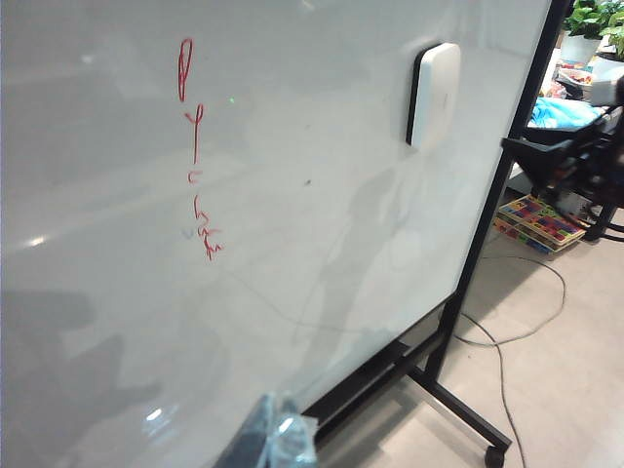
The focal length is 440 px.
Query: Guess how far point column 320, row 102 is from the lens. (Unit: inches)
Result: 18.1 in
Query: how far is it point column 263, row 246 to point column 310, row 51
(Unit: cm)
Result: 21.2 cm
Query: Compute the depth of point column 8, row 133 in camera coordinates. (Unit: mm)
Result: 281 mm
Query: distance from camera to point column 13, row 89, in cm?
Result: 27.2 cm
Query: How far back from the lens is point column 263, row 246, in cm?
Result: 50.4 cm
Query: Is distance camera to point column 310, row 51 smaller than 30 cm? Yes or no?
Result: No
